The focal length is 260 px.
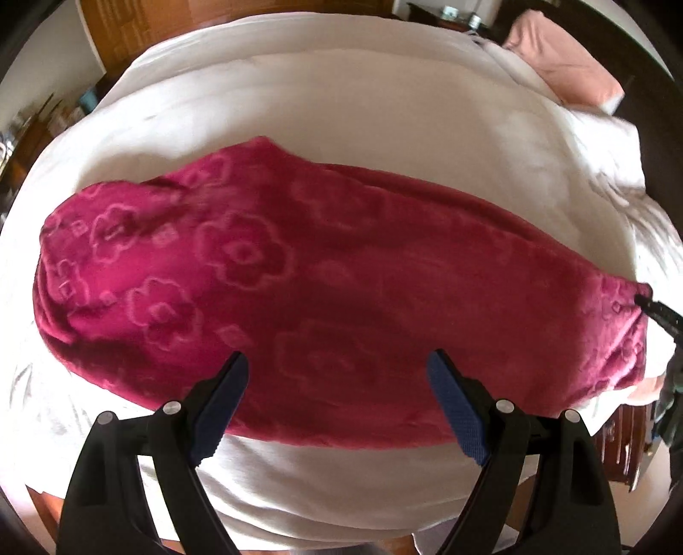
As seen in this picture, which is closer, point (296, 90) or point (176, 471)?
point (176, 471)

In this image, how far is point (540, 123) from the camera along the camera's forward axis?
35.0 cm

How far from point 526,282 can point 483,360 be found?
0.338 ft

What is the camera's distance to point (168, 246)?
0.209 meters

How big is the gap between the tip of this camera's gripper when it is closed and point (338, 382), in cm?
9.9

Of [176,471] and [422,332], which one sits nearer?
[176,471]

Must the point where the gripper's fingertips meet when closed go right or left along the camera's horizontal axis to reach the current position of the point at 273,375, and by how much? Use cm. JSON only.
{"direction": "left", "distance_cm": 5.6}

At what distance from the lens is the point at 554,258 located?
0.238m

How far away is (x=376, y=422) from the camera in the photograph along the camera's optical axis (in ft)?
0.699

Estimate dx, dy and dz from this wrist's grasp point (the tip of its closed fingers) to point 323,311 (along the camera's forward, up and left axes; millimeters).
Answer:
(93, 9, 14)

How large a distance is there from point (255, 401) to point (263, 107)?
0.366 metres

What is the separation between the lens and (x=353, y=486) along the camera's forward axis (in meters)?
0.202

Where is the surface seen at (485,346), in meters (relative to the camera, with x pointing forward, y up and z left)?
(0.236, -0.068, -0.150)

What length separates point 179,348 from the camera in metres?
0.205

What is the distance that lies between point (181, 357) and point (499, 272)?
0.326 meters

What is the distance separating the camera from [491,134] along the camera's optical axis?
0.323m

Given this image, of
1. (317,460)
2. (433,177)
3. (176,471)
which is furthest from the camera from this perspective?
(433,177)

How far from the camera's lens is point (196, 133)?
0.938ft

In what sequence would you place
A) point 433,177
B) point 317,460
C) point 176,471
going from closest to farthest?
point 176,471 < point 317,460 < point 433,177

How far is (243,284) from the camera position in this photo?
0.218 meters

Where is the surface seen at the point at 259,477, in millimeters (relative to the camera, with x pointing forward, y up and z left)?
(199, -194, 80)

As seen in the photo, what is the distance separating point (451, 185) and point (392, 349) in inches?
8.31

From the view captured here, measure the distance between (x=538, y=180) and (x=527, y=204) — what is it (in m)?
0.072

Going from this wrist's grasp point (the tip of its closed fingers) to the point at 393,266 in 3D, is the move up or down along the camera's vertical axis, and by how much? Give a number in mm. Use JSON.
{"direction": "up", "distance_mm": 48}

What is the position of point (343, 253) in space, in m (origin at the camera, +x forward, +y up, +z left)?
(0.235, 0.024, -0.003)

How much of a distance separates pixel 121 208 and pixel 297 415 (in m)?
0.288
